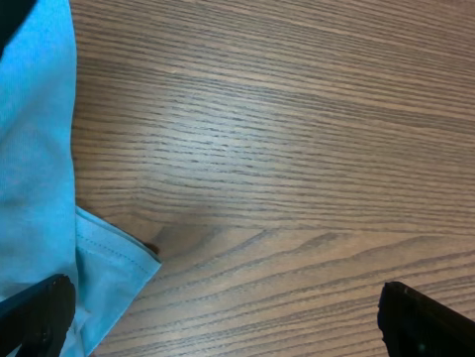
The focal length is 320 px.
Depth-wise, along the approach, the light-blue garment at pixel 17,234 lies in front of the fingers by 61 millimeters.
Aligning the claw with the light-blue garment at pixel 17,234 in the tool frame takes 106 millimeters to the left and 23 millimeters down.
